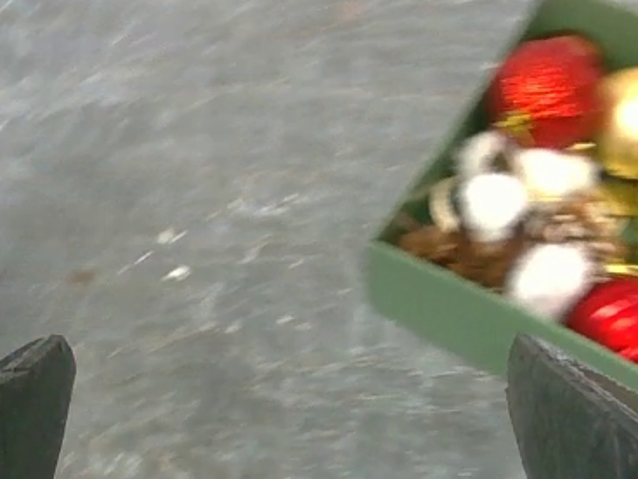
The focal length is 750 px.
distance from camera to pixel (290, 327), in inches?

15.0 in

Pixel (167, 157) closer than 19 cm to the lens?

no

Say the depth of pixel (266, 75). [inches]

18.6 in

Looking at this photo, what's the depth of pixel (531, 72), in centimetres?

36.4 cm

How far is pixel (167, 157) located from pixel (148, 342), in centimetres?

11.9 cm

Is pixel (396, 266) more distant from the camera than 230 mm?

yes

